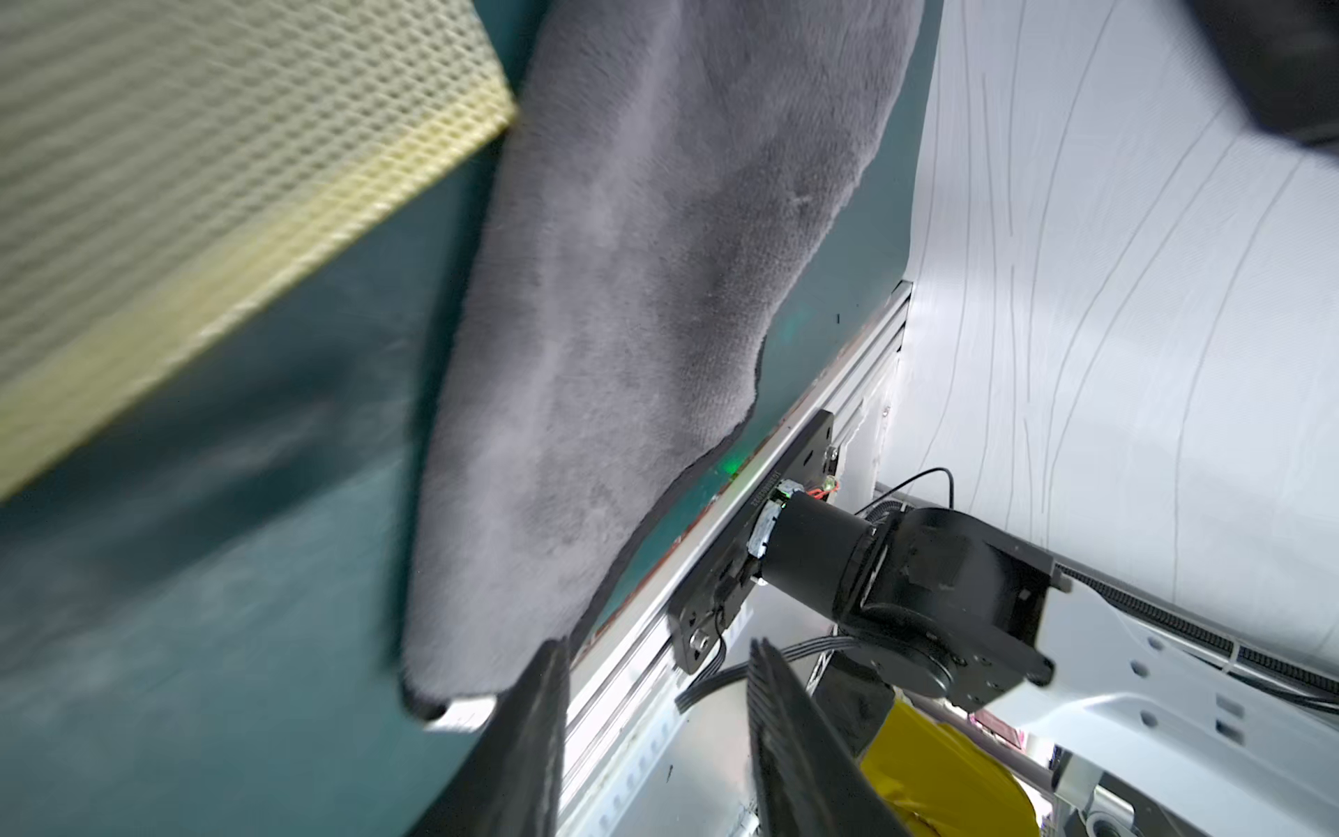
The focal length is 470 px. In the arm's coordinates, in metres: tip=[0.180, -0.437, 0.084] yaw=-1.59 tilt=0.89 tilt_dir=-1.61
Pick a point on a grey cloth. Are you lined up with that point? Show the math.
Grey cloth: at (699, 129)
Going straight down, the gripper lands at: (489, 532)
Error right in the picture ≈ 0.081 m
Error up in the picture ≈ 0.093 m
Picture right, in the arm's axes = (cos(yaw), sin(yaw)) = (cos(-1.59), sin(-1.59)) = (-0.019, -1.000)
Picture up, in the arm's axes = (-sin(yaw), cos(yaw)) = (1.000, -0.019)
Move = error right * picture right + error up * picture up = 0.081 * (-0.019, -1.000) + 0.093 * (1.000, -0.019) = (0.091, -0.083) m
Target = tip + move = (0.180, -0.437) + (0.091, -0.083) = (0.271, -0.520) m
Distance to move = sqrt(0.091^2 + (-0.083)^2) = 0.123 m
Lined up (within 0.02 m)? 0.123 >= 0.02, so no
